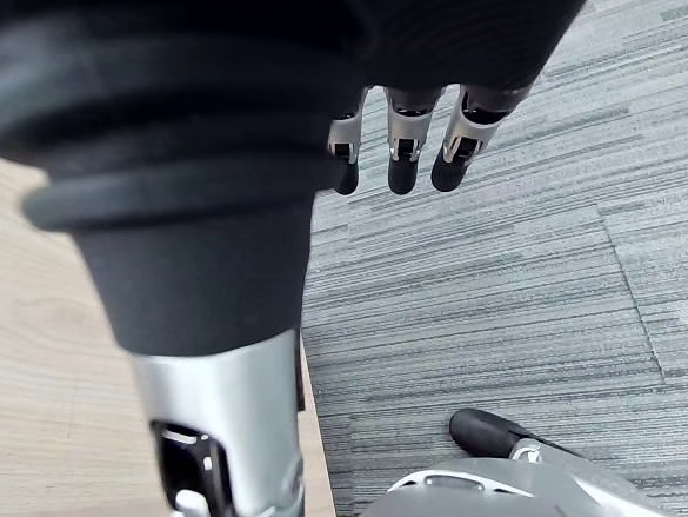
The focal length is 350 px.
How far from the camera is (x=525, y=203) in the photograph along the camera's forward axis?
2.218 ft

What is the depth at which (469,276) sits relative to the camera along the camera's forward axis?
25.83 inches

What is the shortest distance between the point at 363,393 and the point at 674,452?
444 mm

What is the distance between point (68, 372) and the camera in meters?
0.302

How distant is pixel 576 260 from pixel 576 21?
617 mm

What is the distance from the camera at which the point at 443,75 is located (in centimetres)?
7.9

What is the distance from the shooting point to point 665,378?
472 millimetres

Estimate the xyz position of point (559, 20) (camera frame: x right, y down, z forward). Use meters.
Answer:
(0.040, -0.044, 0.067)

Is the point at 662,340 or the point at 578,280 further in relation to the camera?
the point at 578,280

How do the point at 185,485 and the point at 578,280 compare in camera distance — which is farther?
the point at 578,280

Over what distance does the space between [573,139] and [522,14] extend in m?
0.775

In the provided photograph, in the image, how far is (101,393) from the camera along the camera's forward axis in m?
0.325

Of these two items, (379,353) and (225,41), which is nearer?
(225,41)

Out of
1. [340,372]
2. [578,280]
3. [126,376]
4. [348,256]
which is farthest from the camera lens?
[348,256]

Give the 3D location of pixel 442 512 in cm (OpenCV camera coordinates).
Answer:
(4.6, 11.8, 15.6)

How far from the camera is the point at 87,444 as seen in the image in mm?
305

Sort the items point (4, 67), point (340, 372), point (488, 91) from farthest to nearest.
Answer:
point (340, 372), point (488, 91), point (4, 67)

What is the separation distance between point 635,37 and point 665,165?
338 mm

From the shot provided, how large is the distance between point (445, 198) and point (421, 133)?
63.4 cm

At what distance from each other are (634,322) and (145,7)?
67.4 cm

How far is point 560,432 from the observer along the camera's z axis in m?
0.490

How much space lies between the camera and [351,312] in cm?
72.2

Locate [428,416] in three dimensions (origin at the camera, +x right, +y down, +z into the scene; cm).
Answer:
(14.1, 26.4, 57.4)
